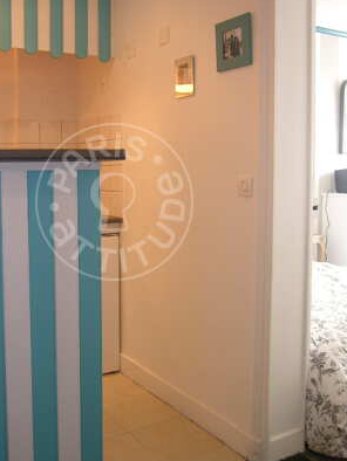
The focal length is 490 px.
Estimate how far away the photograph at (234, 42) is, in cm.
200.1
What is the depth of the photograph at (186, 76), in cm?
228.4
